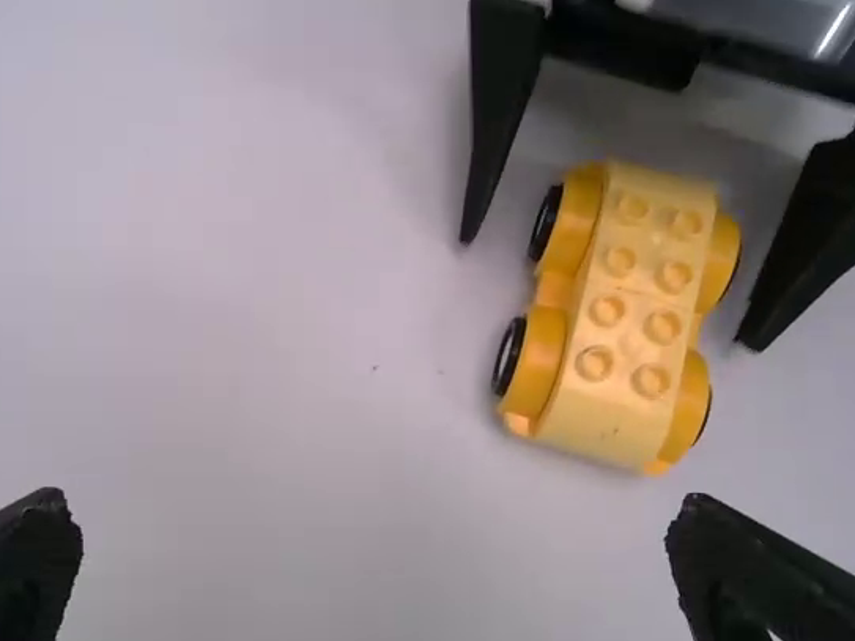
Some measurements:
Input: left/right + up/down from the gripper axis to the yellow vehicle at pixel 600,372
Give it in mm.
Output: To line the gripper up with the yellow vehicle at pixel 600,372 in its own frame, it should move 65 mm to the right and 21 mm down.
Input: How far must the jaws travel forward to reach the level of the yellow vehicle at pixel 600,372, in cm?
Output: The fingertips would come level with the yellow vehicle at pixel 600,372 after a forward move of 7.7 cm.
